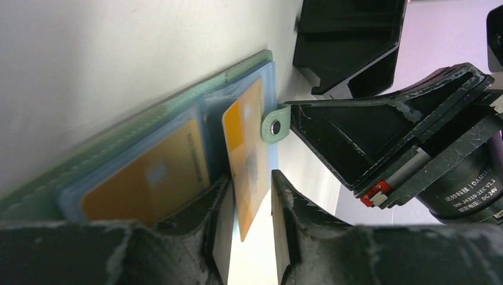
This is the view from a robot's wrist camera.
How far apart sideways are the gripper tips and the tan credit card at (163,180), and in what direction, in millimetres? Left: 33 mm
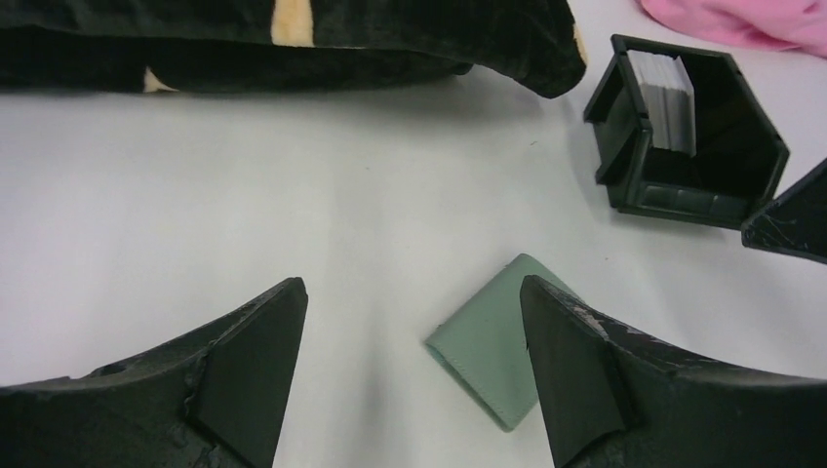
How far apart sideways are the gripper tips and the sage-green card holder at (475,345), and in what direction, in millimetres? Right: 37 mm
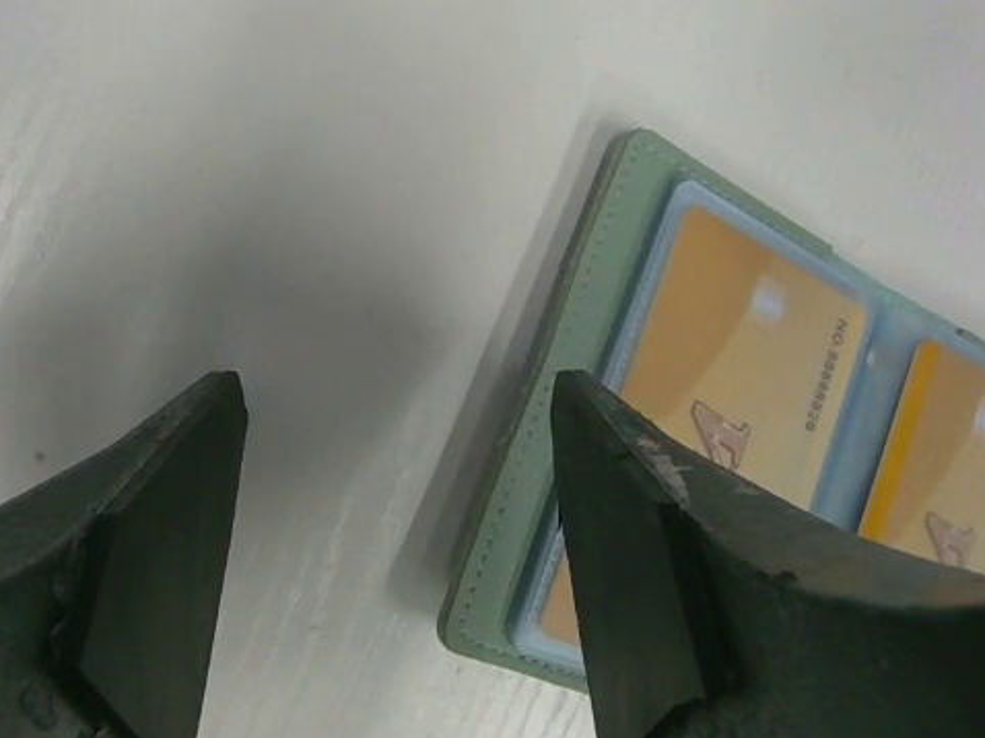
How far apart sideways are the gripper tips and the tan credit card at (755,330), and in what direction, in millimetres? Right: 72 mm
